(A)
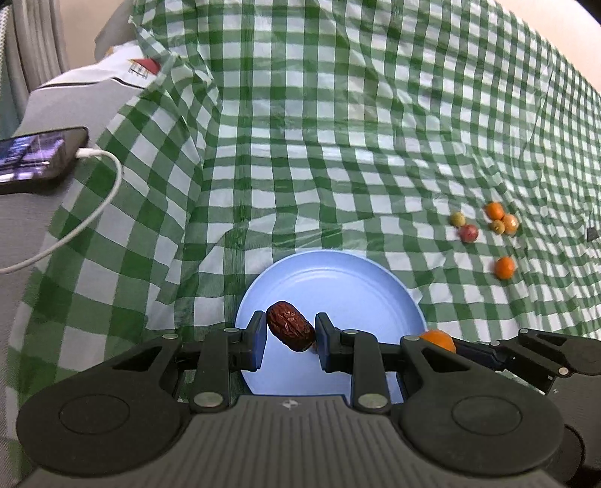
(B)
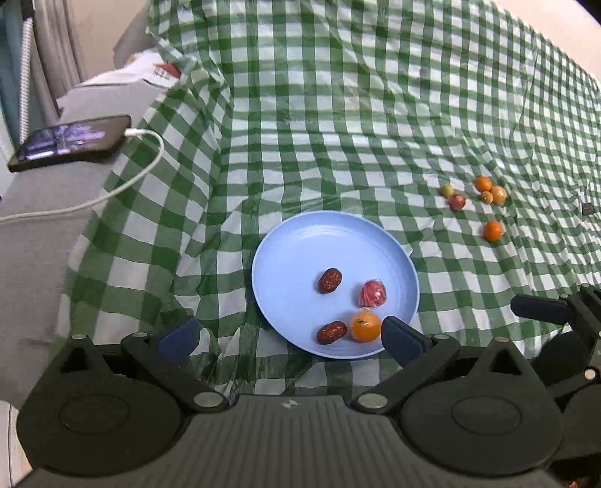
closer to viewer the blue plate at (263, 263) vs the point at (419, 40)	The blue plate at (263, 263).
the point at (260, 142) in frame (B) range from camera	510 mm.
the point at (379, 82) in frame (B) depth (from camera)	530 mm.
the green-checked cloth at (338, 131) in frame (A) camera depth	506 mm.
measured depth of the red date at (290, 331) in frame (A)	143 mm.
